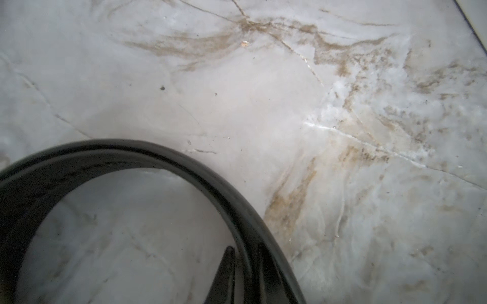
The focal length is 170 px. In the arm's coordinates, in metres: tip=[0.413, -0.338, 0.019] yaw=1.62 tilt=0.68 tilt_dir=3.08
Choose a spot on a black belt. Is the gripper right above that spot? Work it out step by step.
Black belt: at (147, 155)
Spot straight below the gripper: (240, 255)
Error right in the image ≈ -0.051 m
Error up in the image ≈ 0.050 m
Image right, in the arm's axes = (cos(yaw), sin(yaw)) = (cos(1.62), sin(1.62)) = (-0.049, 0.999)
Image up, in the arm's axes = (-sin(yaw), cos(yaw)) = (-0.999, -0.049)
Move = error right · image right + error up · image up = -0.051 · (-0.049, 0.999) + 0.050 · (-0.999, -0.049) = (-0.047, -0.053) m
New position = tip + move = (0.413, -0.338) + (-0.047, -0.053) = (0.366, -0.391) m
Length of the move = √((-0.047)² + (-0.053)²) = 0.071 m
Lined up (within 0.02 m)? 0.071 ≥ 0.02, so no
